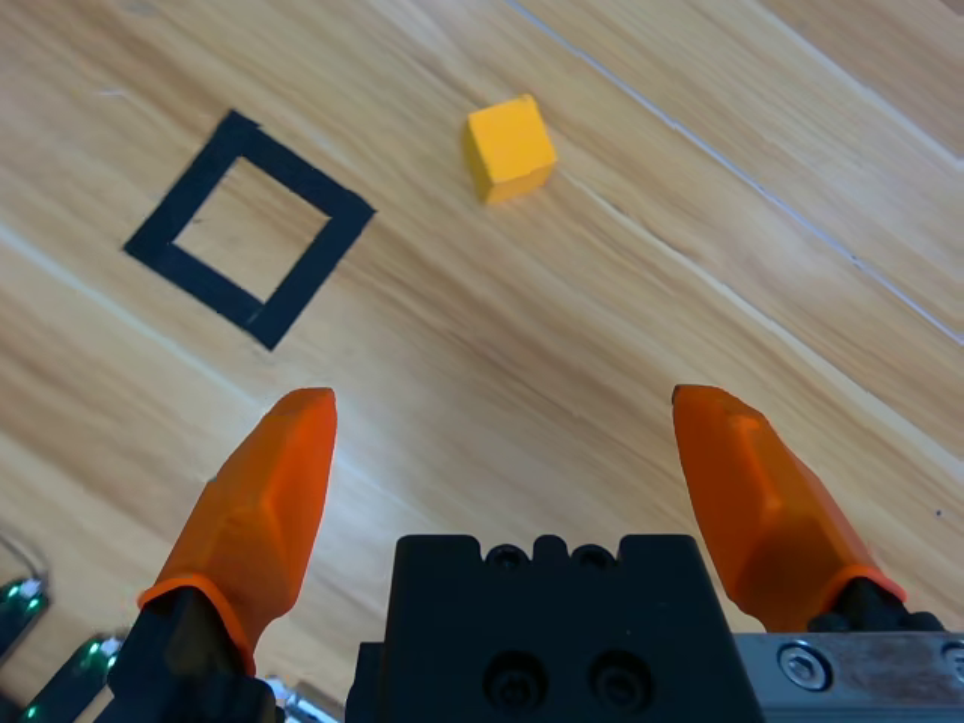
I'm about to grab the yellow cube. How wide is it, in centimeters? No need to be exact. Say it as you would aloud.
five centimetres

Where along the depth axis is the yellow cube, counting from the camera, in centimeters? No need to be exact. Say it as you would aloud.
thirty-two centimetres

